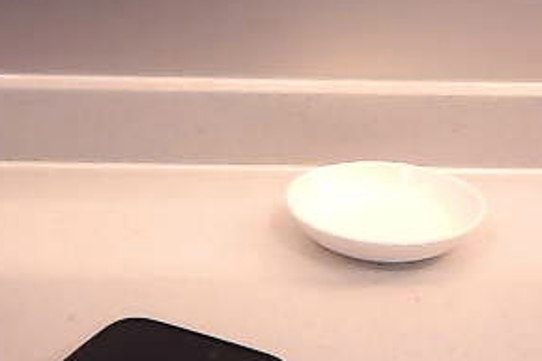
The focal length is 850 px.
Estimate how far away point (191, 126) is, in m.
0.524
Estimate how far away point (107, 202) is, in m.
0.480
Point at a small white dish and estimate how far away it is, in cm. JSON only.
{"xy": [382, 212], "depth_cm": 46.5}
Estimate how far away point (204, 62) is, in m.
0.525
